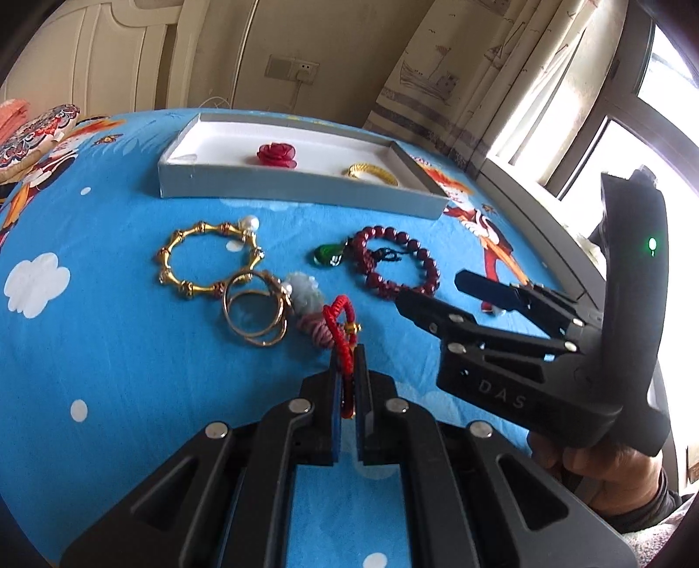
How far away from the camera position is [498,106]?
1.352 feet

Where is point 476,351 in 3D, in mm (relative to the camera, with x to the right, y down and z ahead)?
(53, 26, 100)

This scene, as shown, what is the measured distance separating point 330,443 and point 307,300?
10.0 cm

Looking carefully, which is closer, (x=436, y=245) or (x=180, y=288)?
(x=180, y=288)

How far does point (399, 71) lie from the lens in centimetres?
58.9

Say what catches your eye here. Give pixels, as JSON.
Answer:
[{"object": "blue bedsheet", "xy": [110, 348]}, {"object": "red cord bracelet", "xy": [337, 325]}]

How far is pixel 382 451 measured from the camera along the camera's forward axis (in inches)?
2.40

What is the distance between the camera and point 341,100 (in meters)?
0.831

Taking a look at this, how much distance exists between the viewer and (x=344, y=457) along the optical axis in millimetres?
114

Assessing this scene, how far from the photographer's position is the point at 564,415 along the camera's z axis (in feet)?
0.222

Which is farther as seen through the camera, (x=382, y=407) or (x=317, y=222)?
(x=317, y=222)

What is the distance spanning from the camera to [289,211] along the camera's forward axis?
222mm

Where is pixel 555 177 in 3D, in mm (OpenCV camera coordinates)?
(683, -364, 639)

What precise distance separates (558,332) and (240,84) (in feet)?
3.430

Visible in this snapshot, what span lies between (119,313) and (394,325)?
6.96 inches

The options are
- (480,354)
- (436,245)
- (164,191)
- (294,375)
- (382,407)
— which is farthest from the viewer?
(436,245)

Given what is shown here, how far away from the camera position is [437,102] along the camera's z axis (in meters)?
0.599

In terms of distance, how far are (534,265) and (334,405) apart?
40.2cm
